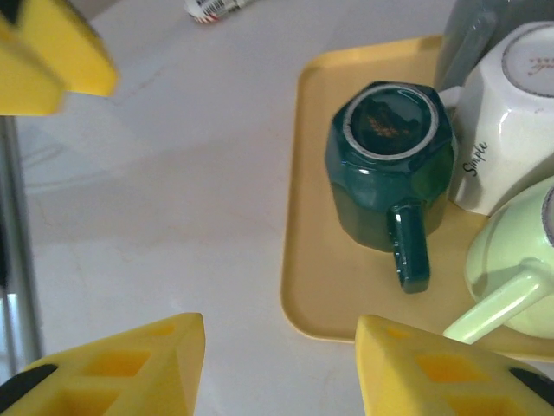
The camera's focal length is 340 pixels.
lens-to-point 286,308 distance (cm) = 26
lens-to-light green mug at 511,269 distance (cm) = 16
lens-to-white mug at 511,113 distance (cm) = 17
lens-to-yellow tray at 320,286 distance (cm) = 27
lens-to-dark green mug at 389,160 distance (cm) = 17
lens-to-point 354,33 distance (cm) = 36
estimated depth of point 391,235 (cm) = 21
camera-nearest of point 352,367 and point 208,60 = point 352,367
